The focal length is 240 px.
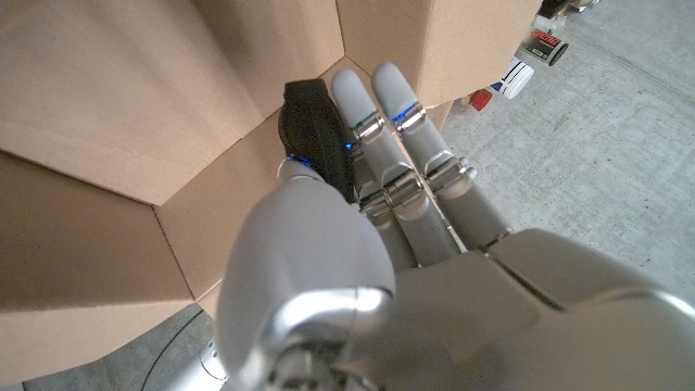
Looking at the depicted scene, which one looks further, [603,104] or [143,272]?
[603,104]

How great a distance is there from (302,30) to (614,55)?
1654 mm

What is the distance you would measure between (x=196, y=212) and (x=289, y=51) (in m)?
0.20

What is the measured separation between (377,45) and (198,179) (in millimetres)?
255

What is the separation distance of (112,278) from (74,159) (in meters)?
0.10

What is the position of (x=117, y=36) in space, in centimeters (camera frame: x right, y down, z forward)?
(-16.7, -11.4, 17.4)

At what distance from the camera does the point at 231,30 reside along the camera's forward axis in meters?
0.22

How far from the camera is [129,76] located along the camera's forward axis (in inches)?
7.65

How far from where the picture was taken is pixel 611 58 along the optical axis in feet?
3.74

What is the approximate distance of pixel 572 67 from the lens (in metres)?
1.14

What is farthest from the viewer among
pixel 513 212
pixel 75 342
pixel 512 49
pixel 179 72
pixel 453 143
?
pixel 453 143

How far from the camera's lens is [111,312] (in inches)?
7.09

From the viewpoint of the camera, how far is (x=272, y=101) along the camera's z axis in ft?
0.98

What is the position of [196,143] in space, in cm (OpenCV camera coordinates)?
(-17.2, -6.6, 27.2)

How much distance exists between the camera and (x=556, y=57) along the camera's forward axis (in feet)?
3.07

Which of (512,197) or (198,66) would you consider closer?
(198,66)

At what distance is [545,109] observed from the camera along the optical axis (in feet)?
3.50
